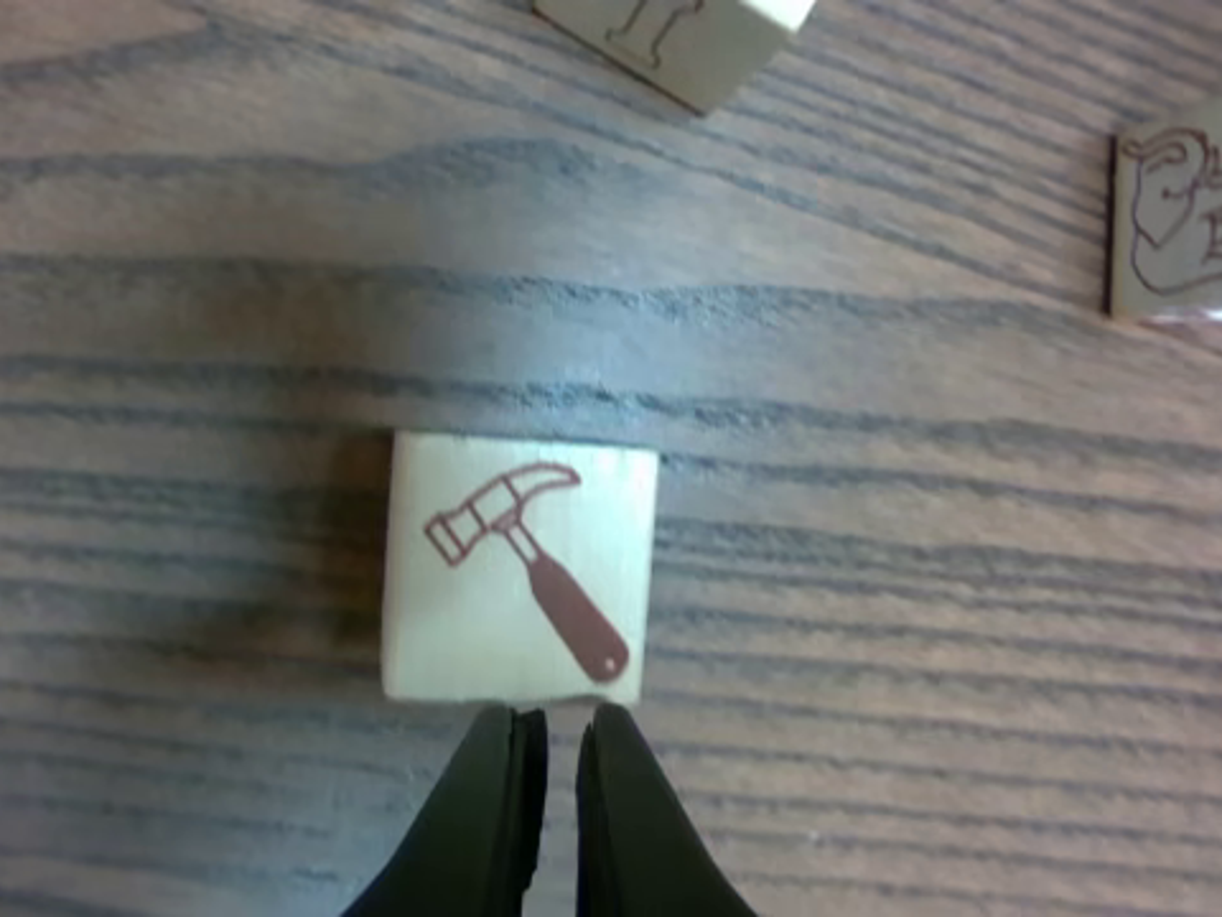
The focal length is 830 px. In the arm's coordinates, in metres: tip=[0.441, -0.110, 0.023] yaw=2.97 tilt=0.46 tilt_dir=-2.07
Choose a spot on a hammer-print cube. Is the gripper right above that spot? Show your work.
Hammer-print cube: at (518, 566)
Going straight down, the gripper lands at: (495, 678)
Error right in the picture: about -0.001 m
Error up in the picture: about 0.022 m
Picture right, in the arm's axes = (cos(yaw), sin(yaw)) = (cos(2.97), sin(2.97)) = (-0.985, 0.171)
Picture up, in the arm's axes = (-sin(yaw), cos(yaw)) = (-0.171, -0.985)
Move = error right * picture right + error up * picture up = -0.001 * (-0.985, 0.171) + 0.022 * (-0.171, -0.985) = (-0.003, -0.022) m
New position = tip + move = (0.441, -0.110) + (-0.003, -0.022) = (0.438, -0.132) m
Distance to move = sqrt((-0.003)^2 + (-0.022)^2) = 0.022 m
Lined up (within 0.02 m)? 0.022 >= 0.02, so no
